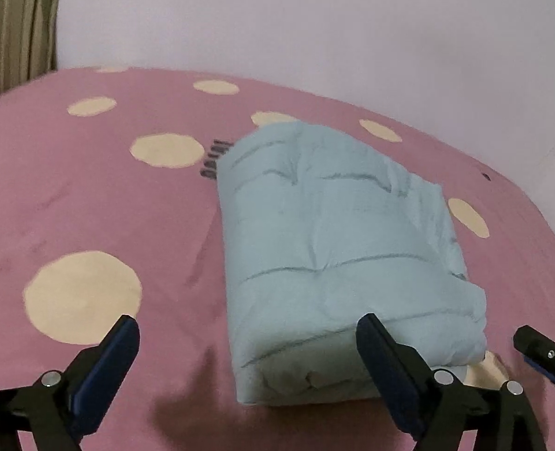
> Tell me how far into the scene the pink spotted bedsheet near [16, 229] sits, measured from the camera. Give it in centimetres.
20.3 cm
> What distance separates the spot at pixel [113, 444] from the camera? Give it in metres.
0.113 m
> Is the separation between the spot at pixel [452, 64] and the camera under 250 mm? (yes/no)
No
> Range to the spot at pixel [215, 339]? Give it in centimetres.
18.9 cm
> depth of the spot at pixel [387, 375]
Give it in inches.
3.3 in
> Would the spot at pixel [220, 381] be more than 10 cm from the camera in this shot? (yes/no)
Yes
